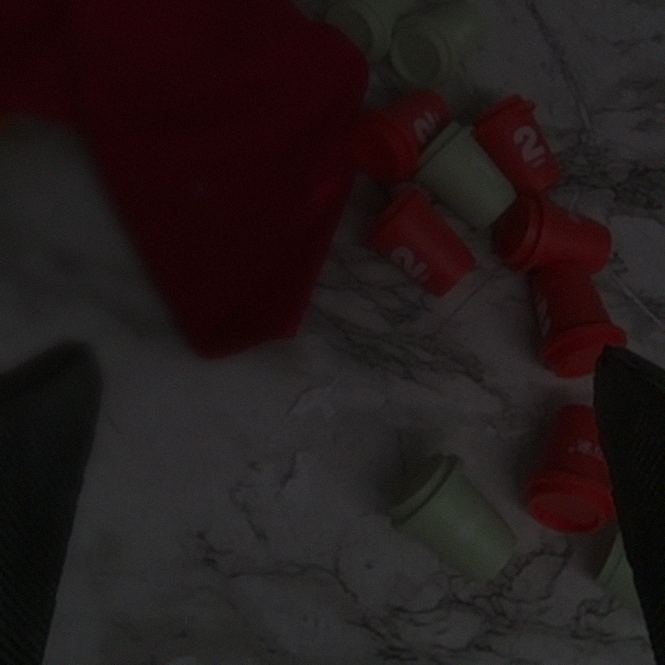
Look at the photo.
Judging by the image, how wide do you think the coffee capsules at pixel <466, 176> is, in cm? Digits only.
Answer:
2.8
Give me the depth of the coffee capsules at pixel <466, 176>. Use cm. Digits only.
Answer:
38.2
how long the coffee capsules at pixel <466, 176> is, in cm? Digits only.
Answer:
4.4
